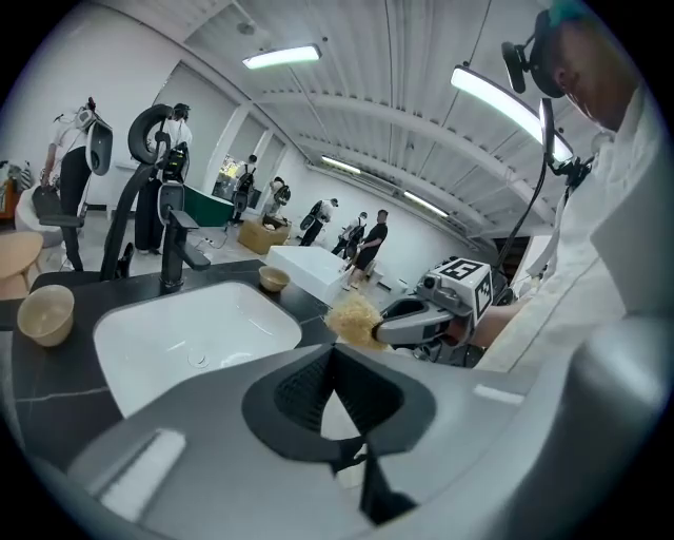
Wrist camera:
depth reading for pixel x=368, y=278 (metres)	4.32
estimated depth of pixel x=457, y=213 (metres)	3.16
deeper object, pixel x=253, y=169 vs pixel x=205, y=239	pixel x=253, y=169
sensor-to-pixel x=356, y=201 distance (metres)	4.37
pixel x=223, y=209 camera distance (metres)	2.83
